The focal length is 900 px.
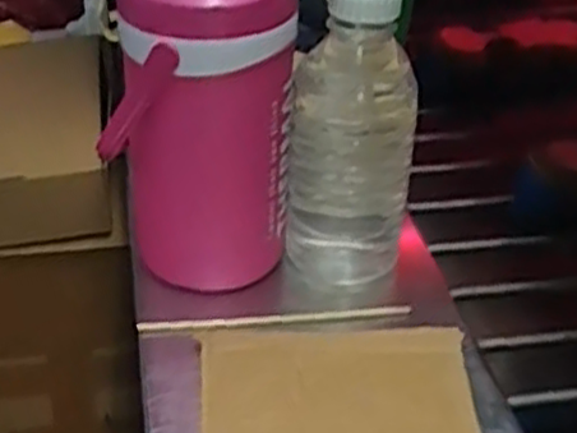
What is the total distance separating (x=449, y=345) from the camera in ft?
2.092

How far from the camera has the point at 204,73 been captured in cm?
57.6

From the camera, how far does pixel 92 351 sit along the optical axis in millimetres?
956

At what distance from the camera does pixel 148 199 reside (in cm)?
65.0

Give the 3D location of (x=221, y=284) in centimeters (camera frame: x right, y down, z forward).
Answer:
(-5.3, 5.3, 70.1)

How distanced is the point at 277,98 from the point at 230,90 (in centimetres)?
3.9

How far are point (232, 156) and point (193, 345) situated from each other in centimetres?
13.5

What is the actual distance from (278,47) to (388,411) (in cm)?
24.4

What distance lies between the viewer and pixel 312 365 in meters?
0.610

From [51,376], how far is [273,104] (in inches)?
19.76

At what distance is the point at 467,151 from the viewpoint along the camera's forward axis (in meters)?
0.966

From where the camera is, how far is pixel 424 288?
2.341ft

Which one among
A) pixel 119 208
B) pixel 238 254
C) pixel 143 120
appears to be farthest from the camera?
pixel 119 208

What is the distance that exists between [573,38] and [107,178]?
58.6cm

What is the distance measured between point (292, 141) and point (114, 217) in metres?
0.250

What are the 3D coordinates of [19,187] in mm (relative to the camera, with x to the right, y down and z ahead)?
(-249, -27, 818)

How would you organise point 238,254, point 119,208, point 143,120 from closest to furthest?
1. point 143,120
2. point 238,254
3. point 119,208

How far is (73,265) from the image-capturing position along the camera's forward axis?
867 mm

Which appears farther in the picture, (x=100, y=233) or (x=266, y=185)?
(x=100, y=233)

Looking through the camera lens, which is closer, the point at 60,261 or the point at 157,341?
the point at 157,341

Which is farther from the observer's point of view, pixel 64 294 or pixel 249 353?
pixel 64 294

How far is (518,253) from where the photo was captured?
32.93 inches

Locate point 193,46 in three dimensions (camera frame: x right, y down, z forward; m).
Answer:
(-0.060, -0.106, 0.563)
